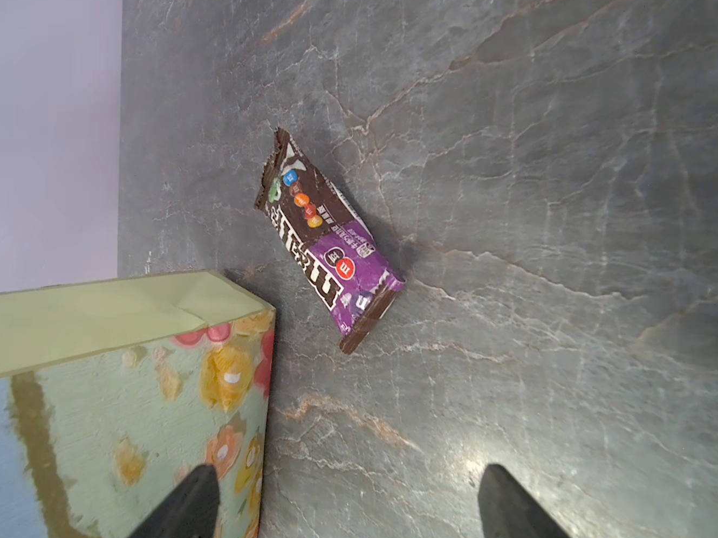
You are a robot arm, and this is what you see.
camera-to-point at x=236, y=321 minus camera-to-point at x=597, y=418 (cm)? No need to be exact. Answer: 11 centimeters
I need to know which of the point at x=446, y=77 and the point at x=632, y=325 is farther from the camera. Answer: The point at x=446, y=77
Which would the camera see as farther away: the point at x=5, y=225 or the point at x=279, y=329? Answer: The point at x=5, y=225
